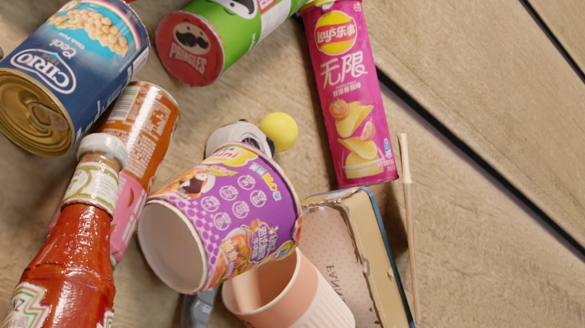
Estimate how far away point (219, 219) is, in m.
0.527
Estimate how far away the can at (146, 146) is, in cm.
54.0
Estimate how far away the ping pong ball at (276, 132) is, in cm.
71.0
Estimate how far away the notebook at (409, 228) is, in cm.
78.7
